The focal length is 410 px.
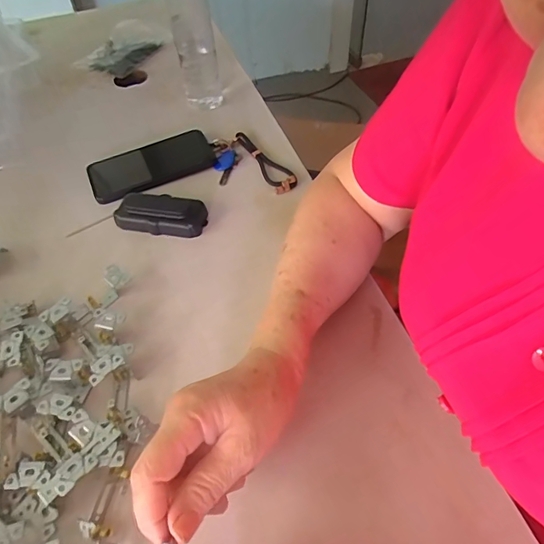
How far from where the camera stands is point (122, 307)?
428 mm

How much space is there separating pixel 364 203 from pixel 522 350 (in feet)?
0.690

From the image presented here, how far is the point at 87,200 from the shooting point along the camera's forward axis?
1.861 ft

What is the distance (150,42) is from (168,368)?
68.9 cm

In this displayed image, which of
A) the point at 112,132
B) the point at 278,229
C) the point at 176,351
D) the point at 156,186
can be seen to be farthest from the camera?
the point at 112,132

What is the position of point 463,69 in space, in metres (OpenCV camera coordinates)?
(0.118, -0.124, 0.251)

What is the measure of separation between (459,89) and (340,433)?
0.878 feet

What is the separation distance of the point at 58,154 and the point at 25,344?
0.281 m

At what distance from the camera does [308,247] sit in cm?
36.8

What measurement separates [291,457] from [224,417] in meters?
0.090

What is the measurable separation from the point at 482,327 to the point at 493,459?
0.075 metres

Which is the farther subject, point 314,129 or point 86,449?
point 314,129

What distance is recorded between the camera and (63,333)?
408mm

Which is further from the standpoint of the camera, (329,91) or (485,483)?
(329,91)

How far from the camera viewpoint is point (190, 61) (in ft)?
2.065

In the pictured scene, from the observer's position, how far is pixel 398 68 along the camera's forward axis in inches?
89.30

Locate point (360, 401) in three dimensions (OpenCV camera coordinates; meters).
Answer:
(0.077, 0.112, 0.353)

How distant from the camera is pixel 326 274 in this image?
36.3 centimetres

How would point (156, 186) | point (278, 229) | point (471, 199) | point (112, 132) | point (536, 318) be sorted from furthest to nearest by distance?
1. point (112, 132)
2. point (156, 186)
3. point (278, 229)
4. point (471, 199)
5. point (536, 318)

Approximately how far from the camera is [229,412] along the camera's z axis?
0.856 feet

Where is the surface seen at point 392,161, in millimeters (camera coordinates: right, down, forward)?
(99, -91, 336)

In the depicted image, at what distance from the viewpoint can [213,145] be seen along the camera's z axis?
0.574 m

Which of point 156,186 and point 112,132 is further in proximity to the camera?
point 112,132
